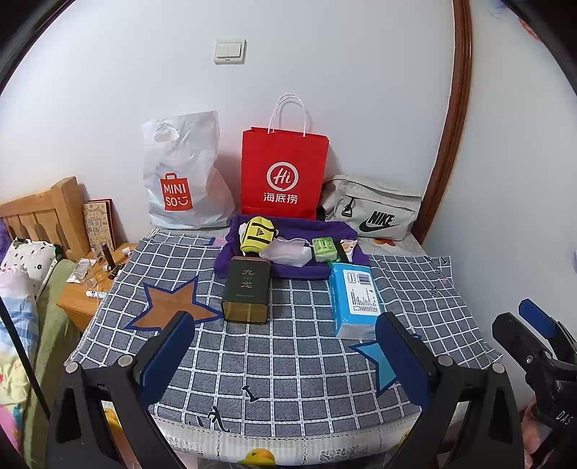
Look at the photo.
Q1. Find the depth of the counter at pixel [288, 360].
A: 34.2 centimeters
B: 16.4 centimeters
A1. A

Q2. What's the distance to the purple tray at pixel [288, 270] from the camera position?
A: 48.0 centimeters
B: 32.2 centimeters
A2. A

Q3. What depth would a depth sensor at the camera report for point [404, 105]?
A: 31.9 centimeters
B: 55.6 centimeters
A3. B

Q4. Depth estimate for point [252, 436], please.
A: 11.0 centimeters
B: 22.8 centimeters
A4. B

